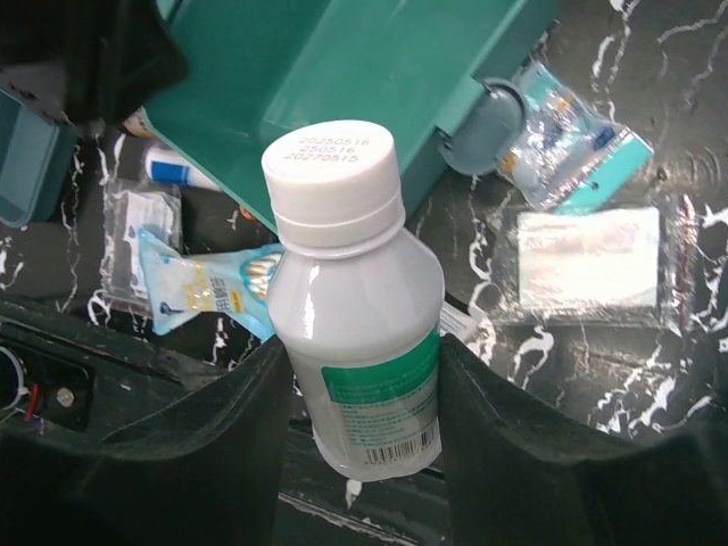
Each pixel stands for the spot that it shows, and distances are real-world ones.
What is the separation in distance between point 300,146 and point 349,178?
1.9cm

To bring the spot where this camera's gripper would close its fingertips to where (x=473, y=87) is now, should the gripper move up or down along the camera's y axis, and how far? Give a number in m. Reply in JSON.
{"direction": "up", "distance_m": 0.107}

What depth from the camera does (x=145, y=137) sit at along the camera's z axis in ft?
1.421

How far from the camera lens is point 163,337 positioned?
1.492 ft

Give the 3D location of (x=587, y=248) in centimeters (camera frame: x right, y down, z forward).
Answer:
(15.2, -1.7, 33.3)

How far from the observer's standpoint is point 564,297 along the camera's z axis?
342 millimetres

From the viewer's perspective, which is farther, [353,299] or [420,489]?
[420,489]

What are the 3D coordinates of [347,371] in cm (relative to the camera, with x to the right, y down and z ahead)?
(-0.4, 2.4, 11.8)

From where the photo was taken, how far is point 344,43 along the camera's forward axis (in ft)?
1.218

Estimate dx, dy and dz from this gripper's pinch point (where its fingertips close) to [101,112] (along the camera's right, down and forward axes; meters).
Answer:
(-0.118, -0.093, 0.074)

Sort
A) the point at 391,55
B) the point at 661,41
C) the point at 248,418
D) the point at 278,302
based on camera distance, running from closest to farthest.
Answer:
the point at 248,418 → the point at 278,302 → the point at 661,41 → the point at 391,55

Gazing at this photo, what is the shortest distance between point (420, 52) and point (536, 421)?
330 mm

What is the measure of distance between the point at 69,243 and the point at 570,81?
1.497ft

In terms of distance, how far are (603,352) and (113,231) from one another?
0.426 meters

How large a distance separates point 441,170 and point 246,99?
15.6 cm

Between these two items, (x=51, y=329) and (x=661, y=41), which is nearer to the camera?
(x=661, y=41)

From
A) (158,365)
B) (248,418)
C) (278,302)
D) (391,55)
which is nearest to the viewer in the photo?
(248,418)

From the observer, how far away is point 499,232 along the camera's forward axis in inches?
13.87

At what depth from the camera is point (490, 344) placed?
1.198 ft

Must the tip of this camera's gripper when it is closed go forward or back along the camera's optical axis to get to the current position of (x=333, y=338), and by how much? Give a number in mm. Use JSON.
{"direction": "back", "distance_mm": 37}

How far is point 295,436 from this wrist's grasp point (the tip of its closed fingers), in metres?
0.311

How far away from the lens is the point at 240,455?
8.6cm

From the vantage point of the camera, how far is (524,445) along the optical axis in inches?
2.59

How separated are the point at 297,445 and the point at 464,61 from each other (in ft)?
1.103

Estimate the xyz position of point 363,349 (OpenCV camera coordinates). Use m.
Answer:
(0.000, 0.018, 0.113)

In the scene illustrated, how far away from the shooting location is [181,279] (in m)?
0.390

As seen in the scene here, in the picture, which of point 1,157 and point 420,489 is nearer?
point 420,489
